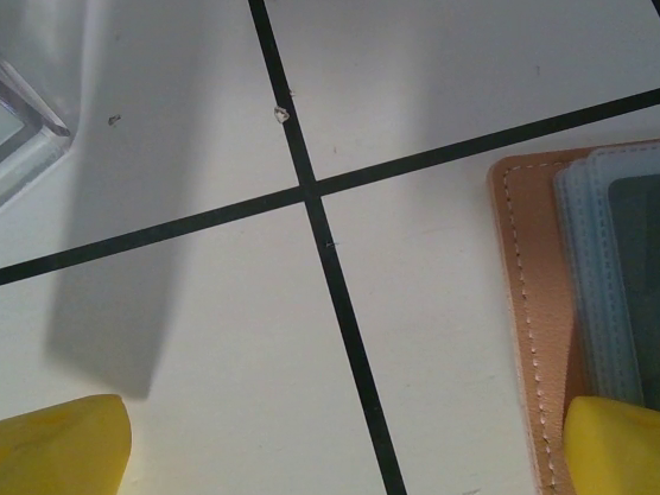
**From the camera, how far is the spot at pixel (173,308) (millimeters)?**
About 105 mm

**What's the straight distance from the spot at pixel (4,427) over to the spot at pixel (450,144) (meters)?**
About 0.105 m

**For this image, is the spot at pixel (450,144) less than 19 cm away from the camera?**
Yes

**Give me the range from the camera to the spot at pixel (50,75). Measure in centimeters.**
About 11.9 cm

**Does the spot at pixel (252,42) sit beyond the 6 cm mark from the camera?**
Yes

